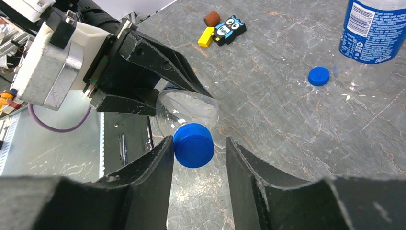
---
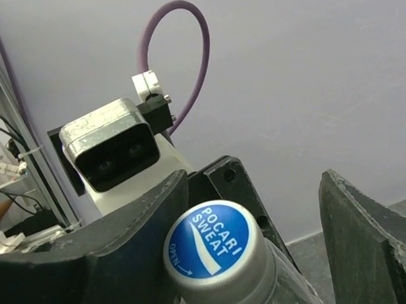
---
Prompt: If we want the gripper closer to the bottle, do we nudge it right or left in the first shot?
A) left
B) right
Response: A

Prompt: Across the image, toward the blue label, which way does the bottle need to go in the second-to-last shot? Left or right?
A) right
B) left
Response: A

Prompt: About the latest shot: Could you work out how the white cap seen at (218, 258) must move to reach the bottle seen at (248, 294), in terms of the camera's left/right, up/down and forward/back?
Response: Right: 0.3 in / down: 0.4 in / forward: 0.0 in

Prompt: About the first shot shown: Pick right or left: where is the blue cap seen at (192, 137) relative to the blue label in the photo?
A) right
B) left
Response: B

